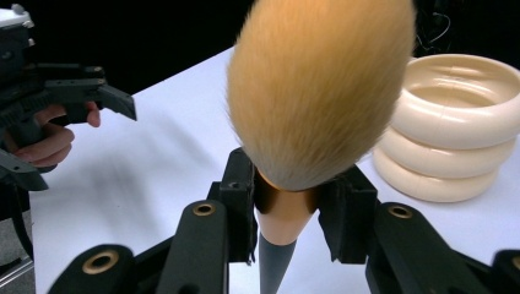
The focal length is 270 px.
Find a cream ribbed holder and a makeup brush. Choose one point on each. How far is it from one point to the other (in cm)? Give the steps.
Cream ribbed holder: at (443, 150), depth ≈ 19.3 cm
Makeup brush: at (321, 53), depth ≈ 4.8 cm
Difference across the image ≈ 12.5 cm
Depth difference = 19.3 − 4.8 = 14.5 cm
Straight-line distance = √(difference across the image² + depth difference²) = √(12.5² + 14.5²) = 19.1 cm
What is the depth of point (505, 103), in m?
0.17
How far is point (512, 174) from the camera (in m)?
0.24
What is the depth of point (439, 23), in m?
1.28
